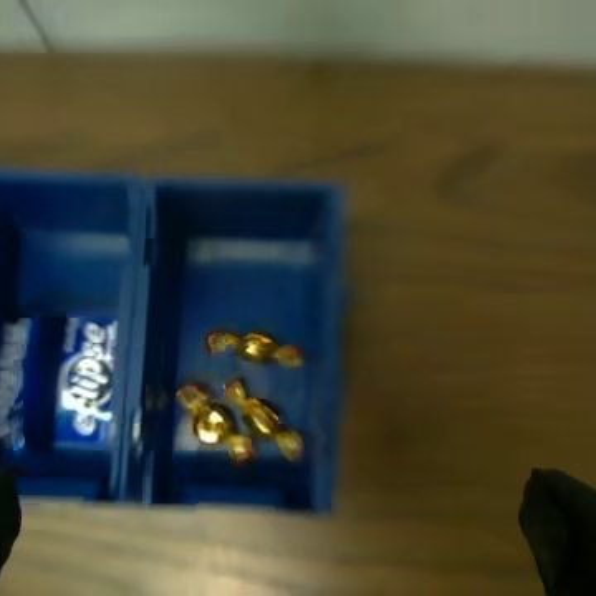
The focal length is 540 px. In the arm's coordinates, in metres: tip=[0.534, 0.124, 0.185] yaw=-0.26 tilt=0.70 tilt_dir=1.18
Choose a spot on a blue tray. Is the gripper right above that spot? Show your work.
Blue tray: pixel (146, 216)
Where the gripper would land: (268, 388)
Offset right in the image: about -0.054 m
Offset up in the image: about 0.077 m
Image right, in the arm's axes = (cos(yaw), sin(yaw)) = (cos(-0.26), sin(-0.26)) = (0.966, -0.257)
Image up, in the arm's axes = (-sin(yaw), cos(yaw)) = (0.257, 0.966)
Move = offset right * image right + offset up * image up = -0.054 * (0.966, -0.257) + 0.077 * (0.257, 0.966) = (-0.032, 0.088) m
Target = tip + move = (0.534, 0.124) + (-0.032, 0.088) = (0.502, 0.212) m
Length of the move = sqrt((-0.032)^2 + 0.088^2) = 0.094 m
Lined up (within 0.02 m)? 0.094 >= 0.02, so no
